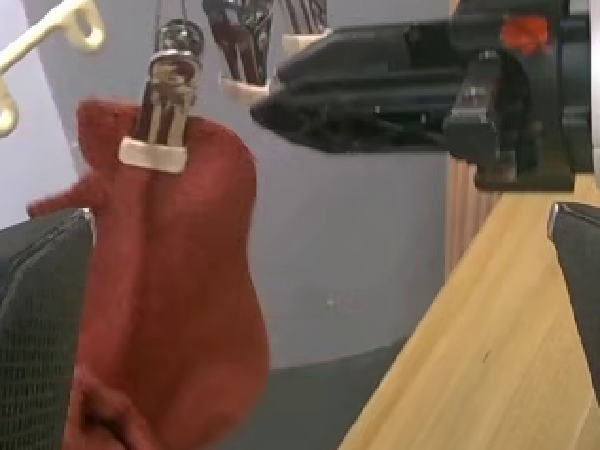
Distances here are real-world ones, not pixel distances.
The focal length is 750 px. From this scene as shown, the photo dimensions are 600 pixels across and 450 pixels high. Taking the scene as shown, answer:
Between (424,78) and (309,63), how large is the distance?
37 millimetres

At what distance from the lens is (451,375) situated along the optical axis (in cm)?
40.8

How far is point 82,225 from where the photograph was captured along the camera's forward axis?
0.099m

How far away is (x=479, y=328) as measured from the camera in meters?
0.431

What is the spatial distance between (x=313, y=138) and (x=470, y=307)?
0.786 feet

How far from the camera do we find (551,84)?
19.1 cm

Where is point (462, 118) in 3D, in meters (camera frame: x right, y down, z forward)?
(0.039, -0.026, 0.180)

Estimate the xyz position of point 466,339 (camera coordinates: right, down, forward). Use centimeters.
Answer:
(9.2, 6.2, 42.6)

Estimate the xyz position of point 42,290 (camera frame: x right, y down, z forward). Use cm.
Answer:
(-2.8, 0.7, 8.1)

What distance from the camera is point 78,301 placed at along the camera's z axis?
0.319 ft

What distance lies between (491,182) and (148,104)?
0.105m

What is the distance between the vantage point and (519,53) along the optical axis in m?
0.190

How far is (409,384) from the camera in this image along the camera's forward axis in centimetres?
40.5

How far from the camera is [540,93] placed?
192 mm

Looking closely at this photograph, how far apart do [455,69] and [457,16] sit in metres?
0.015

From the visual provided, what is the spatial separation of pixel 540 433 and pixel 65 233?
335 mm

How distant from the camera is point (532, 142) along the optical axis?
19.9cm
